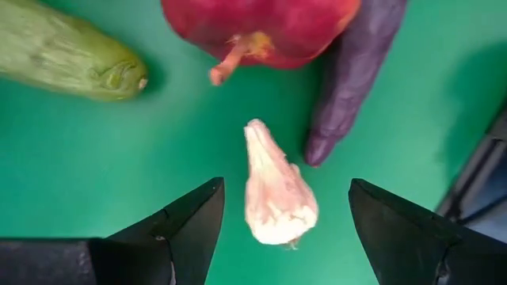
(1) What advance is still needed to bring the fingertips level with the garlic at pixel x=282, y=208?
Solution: 1.1 cm
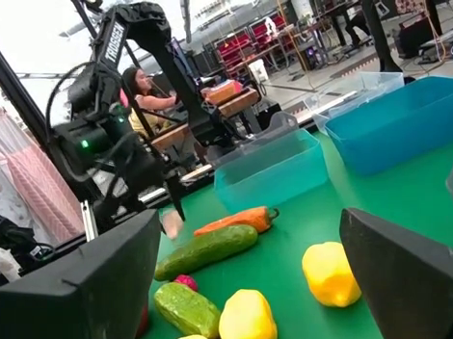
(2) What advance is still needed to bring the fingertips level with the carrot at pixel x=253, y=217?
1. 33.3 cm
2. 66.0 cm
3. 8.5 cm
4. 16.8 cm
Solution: 1
